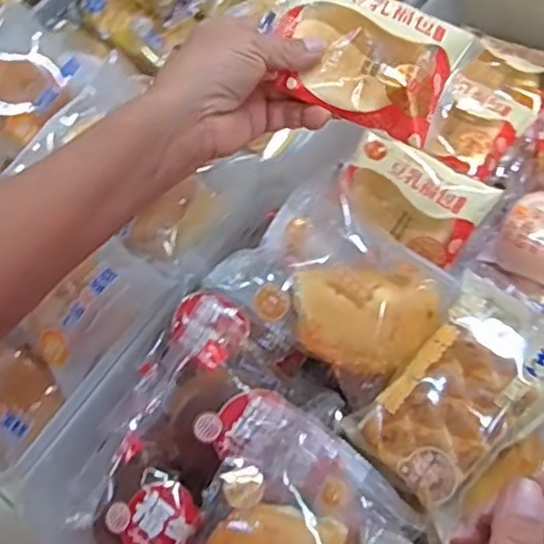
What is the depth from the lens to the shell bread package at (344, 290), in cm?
42.9
